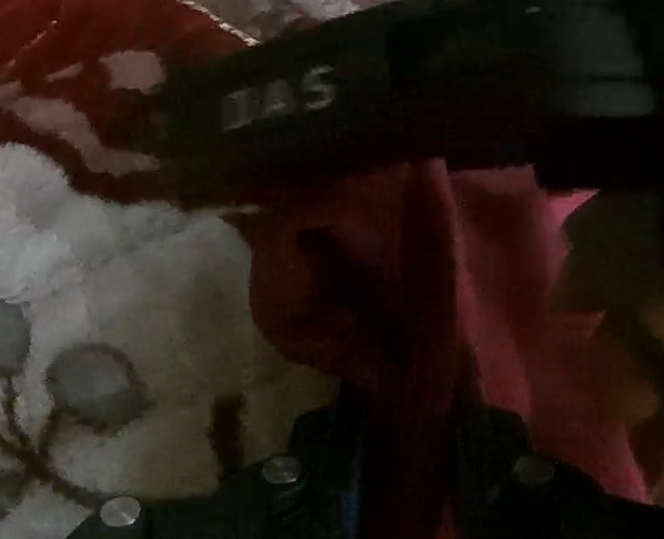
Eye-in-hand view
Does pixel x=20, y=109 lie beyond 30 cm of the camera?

no

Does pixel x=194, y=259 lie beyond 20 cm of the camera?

no

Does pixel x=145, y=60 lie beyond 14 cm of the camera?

yes

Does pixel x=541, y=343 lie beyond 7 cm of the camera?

yes

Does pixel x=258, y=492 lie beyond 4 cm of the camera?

yes

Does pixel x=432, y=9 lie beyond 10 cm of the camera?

no

